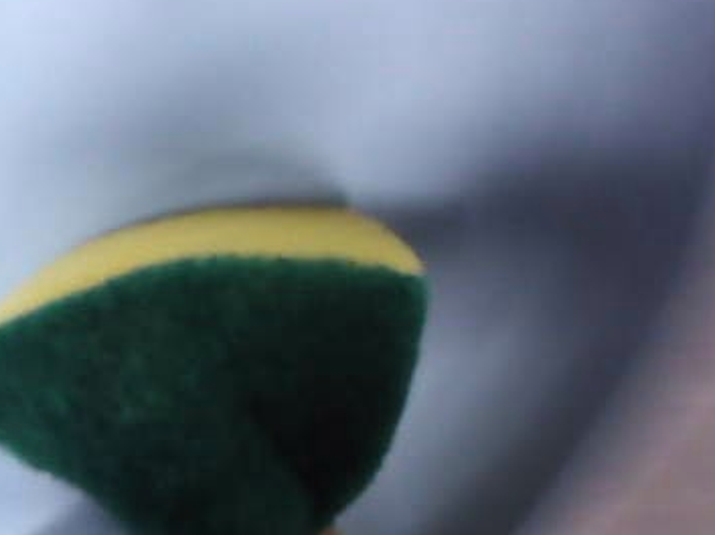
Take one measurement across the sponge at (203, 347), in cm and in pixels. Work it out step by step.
Physical size ≈ 6.4 cm
Edges: (71, 253), (374, 470)
Size in pixels = √((374 − 71)² + (470 − 253)²) = 373 px
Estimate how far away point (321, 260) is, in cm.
15.0
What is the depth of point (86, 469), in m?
0.136
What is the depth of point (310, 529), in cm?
12.3
